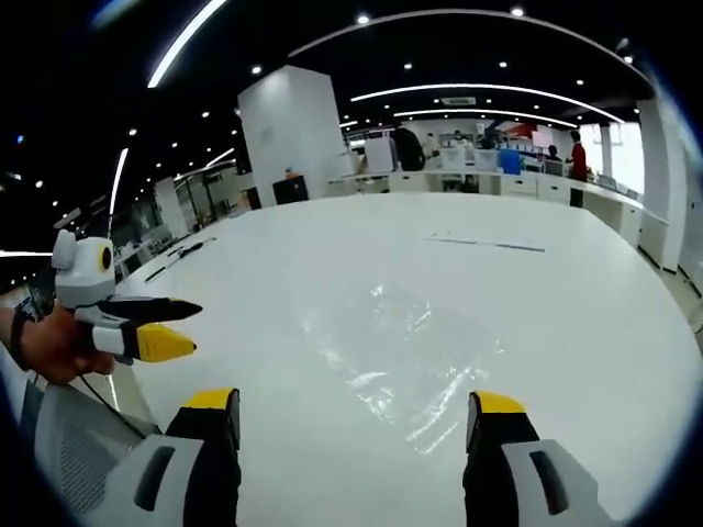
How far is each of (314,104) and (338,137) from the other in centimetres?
62.7

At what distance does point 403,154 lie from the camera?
229.5 cm

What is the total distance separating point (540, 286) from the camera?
0.287m

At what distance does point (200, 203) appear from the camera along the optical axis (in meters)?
4.568

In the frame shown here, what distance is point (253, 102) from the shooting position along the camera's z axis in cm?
216.3

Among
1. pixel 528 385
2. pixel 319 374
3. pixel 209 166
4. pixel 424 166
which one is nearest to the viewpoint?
pixel 528 385

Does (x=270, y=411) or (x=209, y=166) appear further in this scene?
(x=209, y=166)

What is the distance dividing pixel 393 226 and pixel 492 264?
32.3 cm

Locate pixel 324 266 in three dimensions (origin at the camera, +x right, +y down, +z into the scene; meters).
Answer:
(-0.058, -0.029, 0.482)

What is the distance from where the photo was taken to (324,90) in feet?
8.153

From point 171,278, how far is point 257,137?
259.6 cm

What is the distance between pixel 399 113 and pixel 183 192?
18.387 feet

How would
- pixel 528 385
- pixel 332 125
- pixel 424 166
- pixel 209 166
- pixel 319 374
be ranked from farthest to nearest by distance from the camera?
pixel 209 166 → pixel 332 125 → pixel 424 166 → pixel 319 374 → pixel 528 385

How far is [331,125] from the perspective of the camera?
270.4 centimetres

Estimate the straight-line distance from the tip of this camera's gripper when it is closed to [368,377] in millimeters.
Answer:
110

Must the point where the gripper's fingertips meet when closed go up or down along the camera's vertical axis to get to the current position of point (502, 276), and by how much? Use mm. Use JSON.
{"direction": "up", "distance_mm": 62}

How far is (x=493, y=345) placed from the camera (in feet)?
0.732

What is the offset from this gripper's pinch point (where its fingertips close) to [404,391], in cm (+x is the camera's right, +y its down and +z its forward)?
(4.0, 5.3, 7.5)

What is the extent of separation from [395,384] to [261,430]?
143 mm

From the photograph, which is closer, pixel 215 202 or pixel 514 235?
pixel 514 235

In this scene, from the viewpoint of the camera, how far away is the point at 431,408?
180mm

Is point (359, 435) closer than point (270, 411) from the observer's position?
Yes

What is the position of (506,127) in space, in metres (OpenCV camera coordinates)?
(3.594, -3.543, 3.614)

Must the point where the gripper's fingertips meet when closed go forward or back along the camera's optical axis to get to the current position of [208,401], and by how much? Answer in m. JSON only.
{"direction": "back", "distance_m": 0.052}

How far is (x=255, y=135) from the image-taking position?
239.1cm

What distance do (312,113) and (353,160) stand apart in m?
0.896

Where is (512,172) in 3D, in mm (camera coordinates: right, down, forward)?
(1624, -1089, 1756)
